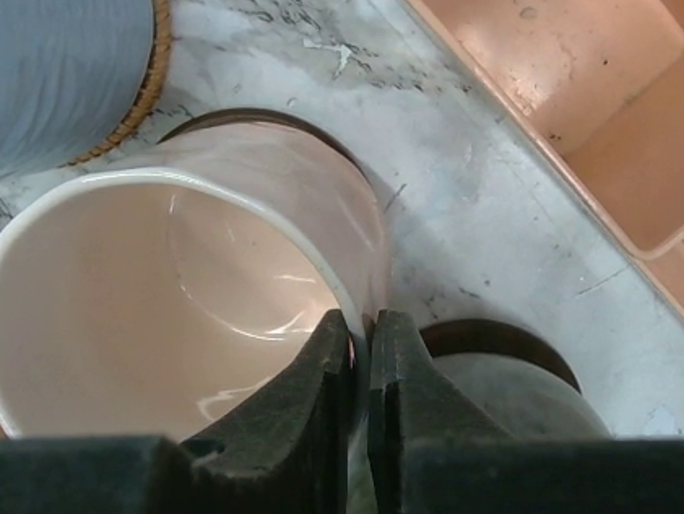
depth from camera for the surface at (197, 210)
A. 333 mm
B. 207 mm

B. 207 mm

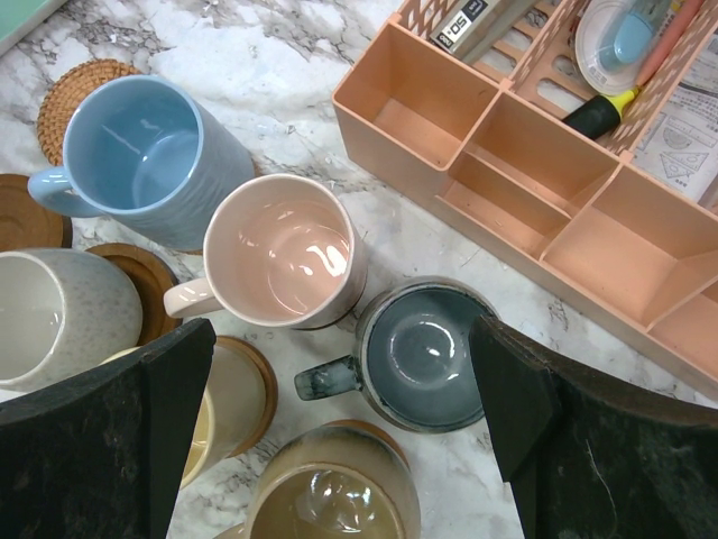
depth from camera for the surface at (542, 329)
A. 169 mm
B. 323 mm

B. 323 mm

